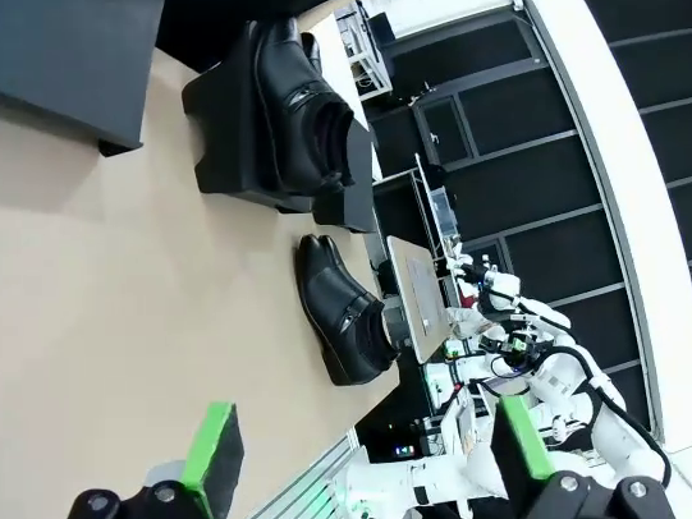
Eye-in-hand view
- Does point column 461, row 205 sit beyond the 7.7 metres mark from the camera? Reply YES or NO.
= NO
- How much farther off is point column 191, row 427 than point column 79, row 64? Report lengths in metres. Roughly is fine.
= 0.12
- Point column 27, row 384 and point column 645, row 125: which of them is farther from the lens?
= point column 645, row 125
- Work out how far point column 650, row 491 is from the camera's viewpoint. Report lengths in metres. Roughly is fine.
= 0.09
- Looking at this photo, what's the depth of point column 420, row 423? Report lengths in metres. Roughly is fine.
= 2.06
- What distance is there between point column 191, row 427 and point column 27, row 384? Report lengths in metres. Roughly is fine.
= 0.19
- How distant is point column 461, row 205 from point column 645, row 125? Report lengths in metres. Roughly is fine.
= 2.25
